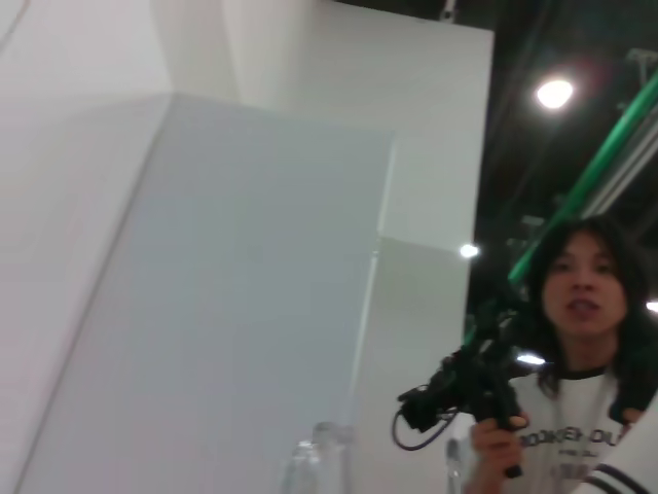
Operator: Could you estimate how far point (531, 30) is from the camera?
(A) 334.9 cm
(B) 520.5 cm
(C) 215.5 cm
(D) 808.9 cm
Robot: (A) 334.9 cm
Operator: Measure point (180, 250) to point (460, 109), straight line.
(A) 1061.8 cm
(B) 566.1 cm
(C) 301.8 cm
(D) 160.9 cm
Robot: (D) 160.9 cm
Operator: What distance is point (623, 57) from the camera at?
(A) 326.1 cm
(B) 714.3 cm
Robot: (A) 326.1 cm
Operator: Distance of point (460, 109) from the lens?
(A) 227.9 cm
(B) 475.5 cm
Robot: (A) 227.9 cm
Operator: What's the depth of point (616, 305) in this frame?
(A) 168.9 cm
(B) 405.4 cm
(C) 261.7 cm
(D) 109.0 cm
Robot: (D) 109.0 cm
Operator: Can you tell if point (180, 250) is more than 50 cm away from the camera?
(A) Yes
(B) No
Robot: (A) Yes
